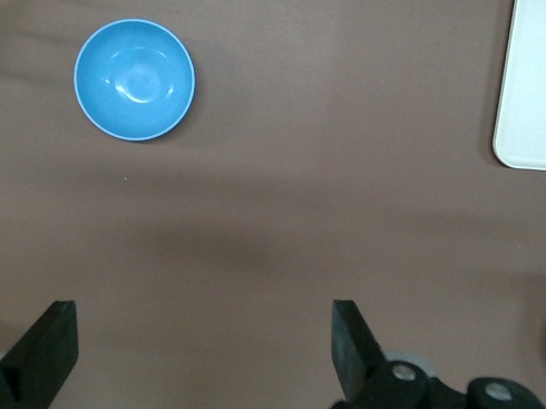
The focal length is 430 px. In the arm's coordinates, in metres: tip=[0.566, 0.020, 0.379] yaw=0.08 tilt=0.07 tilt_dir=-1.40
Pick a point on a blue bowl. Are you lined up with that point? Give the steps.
Blue bowl: at (136, 80)
Where the gripper would land: (223, 149)
Offset right in the image ≈ -0.101 m
Offset up in the image ≈ 0.086 m
Image right, in the arm's axes = (cos(yaw), sin(yaw)) = (cos(0.08), sin(0.08)) = (0.997, 0.080)
Image up, in the arm's axes = (-sin(yaw), cos(yaw)) = (-0.080, 0.997)
Move = offset right * image right + offset up * image up = -0.101 * (0.997, 0.080) + 0.086 * (-0.080, 0.997) = (-0.108, 0.078) m
Goal = tip + move = (0.566, 0.020) + (-0.108, 0.078) = (0.458, 0.098) m
Distance to move = sqrt((-0.108)^2 + 0.078^2) = 0.133 m
Lined up (within 0.02 m)? 0.133 >= 0.02, so no
